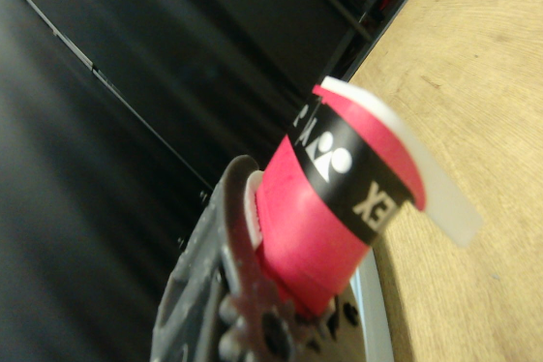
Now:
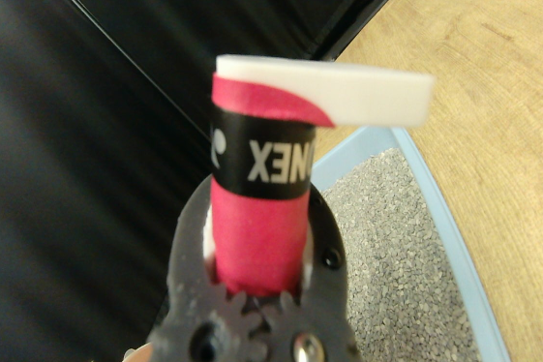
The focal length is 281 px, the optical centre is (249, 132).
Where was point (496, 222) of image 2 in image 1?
[417, 251]
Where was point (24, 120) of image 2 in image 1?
[57, 184]
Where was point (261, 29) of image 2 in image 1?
[258, 94]
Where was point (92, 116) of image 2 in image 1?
[113, 179]
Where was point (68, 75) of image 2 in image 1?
[96, 145]
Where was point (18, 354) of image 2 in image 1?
out of view
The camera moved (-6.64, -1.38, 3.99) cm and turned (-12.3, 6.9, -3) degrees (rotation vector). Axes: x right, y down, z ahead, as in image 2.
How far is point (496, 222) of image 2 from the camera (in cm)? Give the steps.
Match in image 1: (417, 251)
Lens distortion: small
Without the rotation = (417, 251) rotated by (12.3, -6.9, 3) degrees = (361, 187)
Parallax in x = 361 - 496 = -135 px
Pixels from centre = 361 - 249 = 112 px
Depth = (focal length · move right - pixels from centre · move ahead) / parallax = (281 · (-6.64) - 112 · 3.99) / (-135) = (-1865.84 - 446.88) / (-135) = -2312.72 / (-135) = 17.1 cm
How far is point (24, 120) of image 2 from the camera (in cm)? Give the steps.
Match in image 1: (57, 184)
Lens distortion: small
Without the rotation = (57, 184) rotated by (12.3, -6.9, 3) degrees = (5, 113)
Parallax in x = 5 - 24 = -19 px
Pixels from centre = 5 - 249 = -244 px
Depth = (focal length · move right - pixels from centre · move ahead) / parallax = (281 · (-6.64) - (-244) · 3.99) / (-19) = (-1865.84 - (-973.56)) / (-19) = -892.28 / (-19) = 47.0 cm
